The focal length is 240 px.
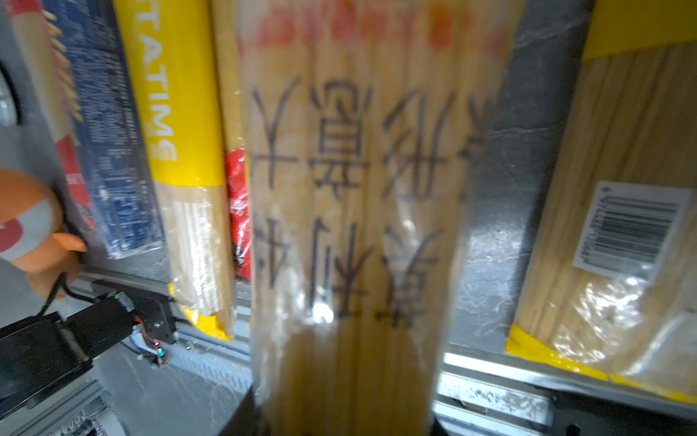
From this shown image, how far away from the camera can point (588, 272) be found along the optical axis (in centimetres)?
11.2

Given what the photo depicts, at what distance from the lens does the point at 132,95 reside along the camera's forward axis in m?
0.18

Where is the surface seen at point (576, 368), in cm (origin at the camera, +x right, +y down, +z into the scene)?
(12.3, 7.1, 12.3)

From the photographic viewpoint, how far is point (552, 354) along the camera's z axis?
0.426ft

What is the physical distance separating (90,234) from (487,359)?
1.766 ft

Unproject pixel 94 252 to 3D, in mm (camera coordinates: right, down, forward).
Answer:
(-387, 51, 394)

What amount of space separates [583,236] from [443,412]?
16.8 cm

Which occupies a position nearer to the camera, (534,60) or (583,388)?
(534,60)

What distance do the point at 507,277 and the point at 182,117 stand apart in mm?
224

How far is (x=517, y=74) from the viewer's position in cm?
12.3

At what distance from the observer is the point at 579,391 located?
6.01 inches

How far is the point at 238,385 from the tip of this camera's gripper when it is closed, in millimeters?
291

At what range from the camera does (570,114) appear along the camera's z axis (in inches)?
4.44

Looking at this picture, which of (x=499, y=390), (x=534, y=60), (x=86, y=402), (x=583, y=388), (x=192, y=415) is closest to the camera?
(x=534, y=60)

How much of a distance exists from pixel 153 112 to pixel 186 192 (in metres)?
0.05

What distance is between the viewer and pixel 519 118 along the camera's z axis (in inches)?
5.03

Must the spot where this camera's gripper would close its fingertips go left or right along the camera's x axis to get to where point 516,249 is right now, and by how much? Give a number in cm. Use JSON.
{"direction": "right", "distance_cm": 11.1}

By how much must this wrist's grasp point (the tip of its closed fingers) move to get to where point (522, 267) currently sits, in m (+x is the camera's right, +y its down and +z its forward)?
(0.115, -0.022, 0.053)

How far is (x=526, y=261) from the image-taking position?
0.14m

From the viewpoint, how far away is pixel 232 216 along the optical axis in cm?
18.3

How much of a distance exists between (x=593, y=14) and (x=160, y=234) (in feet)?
0.98

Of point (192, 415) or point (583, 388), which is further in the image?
point (192, 415)

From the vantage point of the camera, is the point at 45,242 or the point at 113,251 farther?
the point at 45,242

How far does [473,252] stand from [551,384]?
0.317 ft

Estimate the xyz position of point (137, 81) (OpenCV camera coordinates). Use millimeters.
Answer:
(-128, -84, 159)

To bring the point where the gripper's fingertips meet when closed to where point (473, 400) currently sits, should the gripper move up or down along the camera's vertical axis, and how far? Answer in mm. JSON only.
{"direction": "down", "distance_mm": 79}

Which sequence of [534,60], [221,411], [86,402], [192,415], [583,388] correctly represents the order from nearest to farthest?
[534,60] < [583,388] < [221,411] < [192,415] < [86,402]
